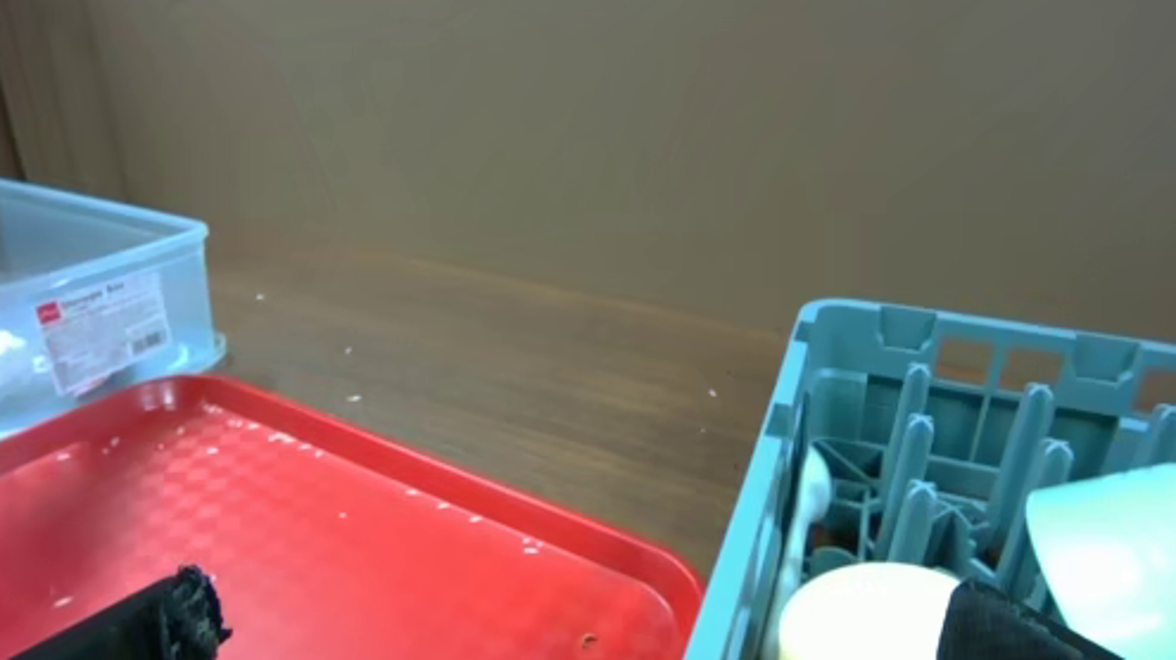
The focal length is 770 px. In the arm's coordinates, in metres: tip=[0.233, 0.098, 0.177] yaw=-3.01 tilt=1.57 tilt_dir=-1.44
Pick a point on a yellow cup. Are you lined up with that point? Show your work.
Yellow cup: pixel (880, 658)
Where the gripper would land if lowered vertically: below the picture
Gap right in the picture ≈ 0.079 m
Gap up in the picture ≈ 0.072 m
Picture right, in the arm's axes = (cos(yaw), sin(yaw)) = (cos(-3.01), sin(-3.01)) = (-0.991, -0.131)
Picture up, in the arm's axes = (-sin(yaw), cos(yaw)) = (0.131, -0.991)
Move = gap right × picture right + gap up × picture up = 0.079 × (-0.991, -0.131) + 0.072 × (0.131, -0.991) = (-0.069, -0.082) m
New position = tip + move = (0.233, 0.098) + (-0.069, -0.082) = (0.164, 0.016) m
Length of the move = √((-0.069)² + (-0.082)²) = 0.107 m
Lined up (within 0.02 m)? 0.107 ≥ 0.02, so no
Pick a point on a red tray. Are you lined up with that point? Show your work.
Red tray: pixel (300, 551)
Where the gripper would land if lowered vertically: below the picture
Gap right in the picture ≈ -0.133 m
Gap up in the picture ≈ 0.229 m
Picture right, in the arm's axes = (cos(yaw), sin(yaw)) = (cos(-3.01), sin(-3.01)) = (-0.991, -0.131)
Picture up, in the arm's axes = (-sin(yaw), cos(yaw)) = (0.131, -0.991)
Move = gap right × picture right + gap up × picture up = -0.133 × (-0.991, -0.131) + 0.229 × (0.131, -0.991) = (0.162, -0.210) m
New position = tip + move = (0.233, 0.098) + (0.162, -0.210) = (0.395, -0.112) m
Length of the move = √(0.162² + (-0.210)²) = 0.265 m
Lined up (within 0.02 m)? 0.265 ≥ 0.02, so no
